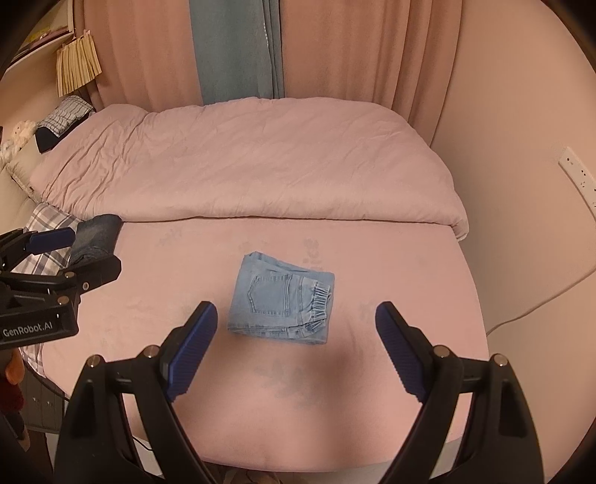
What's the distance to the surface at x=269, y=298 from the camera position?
Roughly 51.5 centimetres.
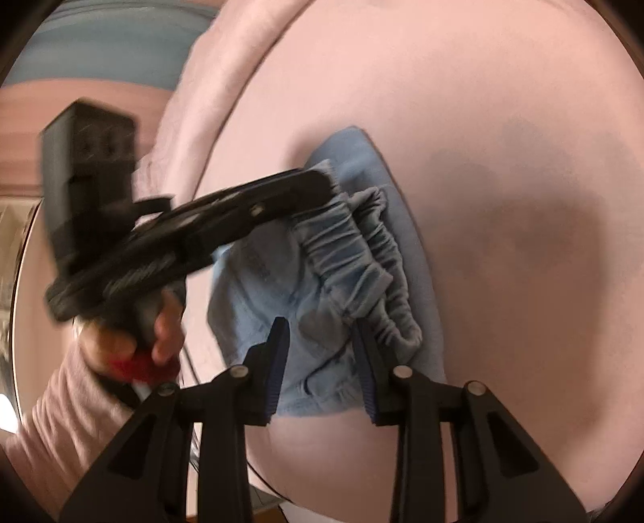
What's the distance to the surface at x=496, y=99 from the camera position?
Roughly 11.4 centimetres.
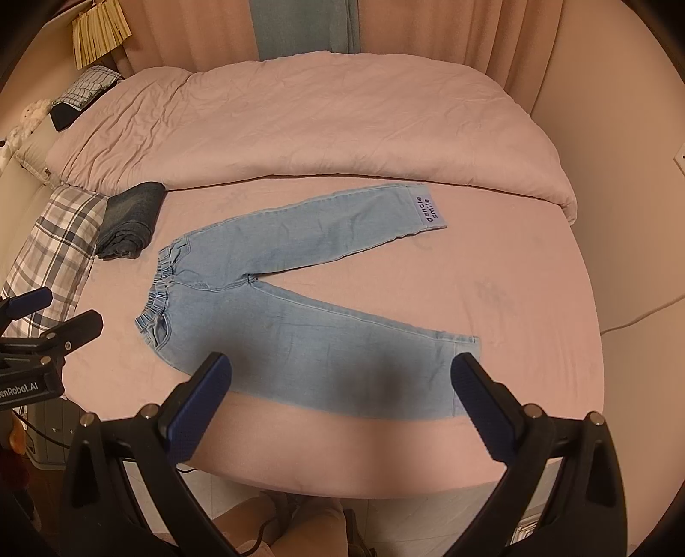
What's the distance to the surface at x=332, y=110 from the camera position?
Roughly 62.7 centimetres.
